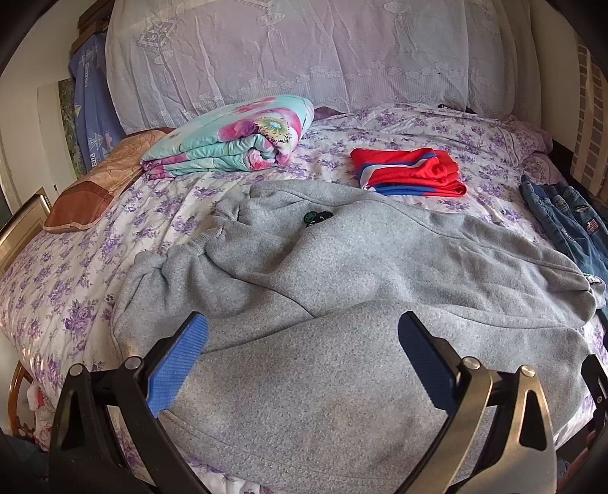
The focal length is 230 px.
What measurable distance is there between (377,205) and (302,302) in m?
0.168

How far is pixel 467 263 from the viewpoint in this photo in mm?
241

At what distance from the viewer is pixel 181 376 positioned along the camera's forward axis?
0.252 feet

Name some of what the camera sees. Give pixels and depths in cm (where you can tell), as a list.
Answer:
- brown pillow (91, 190)
- rolled floral quilt (231, 133): 46.2 cm

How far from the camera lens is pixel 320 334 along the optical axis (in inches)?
6.04

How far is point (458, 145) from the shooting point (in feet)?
1.825

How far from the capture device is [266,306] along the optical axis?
18.6cm

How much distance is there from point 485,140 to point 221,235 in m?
0.837

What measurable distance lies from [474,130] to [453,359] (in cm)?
85.1

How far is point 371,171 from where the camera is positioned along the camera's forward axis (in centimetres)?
39.8

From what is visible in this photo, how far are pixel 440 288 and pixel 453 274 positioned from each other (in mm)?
35

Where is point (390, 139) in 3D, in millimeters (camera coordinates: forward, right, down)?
(601, 260, -327)

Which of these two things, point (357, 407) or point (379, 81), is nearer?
point (357, 407)

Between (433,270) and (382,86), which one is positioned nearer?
(433,270)

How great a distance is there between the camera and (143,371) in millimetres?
59

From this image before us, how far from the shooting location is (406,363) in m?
0.149

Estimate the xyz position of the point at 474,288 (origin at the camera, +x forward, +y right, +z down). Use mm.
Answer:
(212, 196, 44)

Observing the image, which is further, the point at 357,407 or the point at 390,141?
the point at 390,141
